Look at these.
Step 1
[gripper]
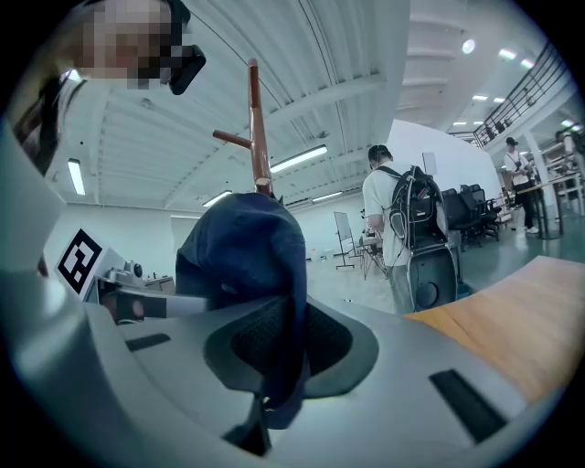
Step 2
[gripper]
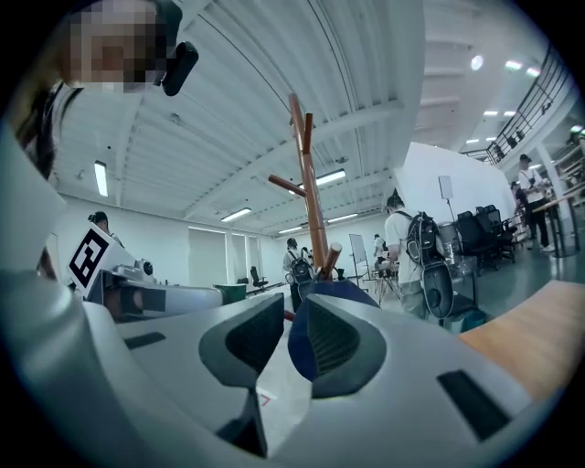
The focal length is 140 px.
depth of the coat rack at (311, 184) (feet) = 1.0
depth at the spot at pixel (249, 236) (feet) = 16.3
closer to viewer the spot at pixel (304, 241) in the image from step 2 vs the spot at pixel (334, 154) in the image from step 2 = spot at pixel (334, 154) in the image from step 2
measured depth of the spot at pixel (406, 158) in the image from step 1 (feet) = 7.3
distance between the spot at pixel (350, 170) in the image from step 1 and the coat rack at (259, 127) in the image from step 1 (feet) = 14.6
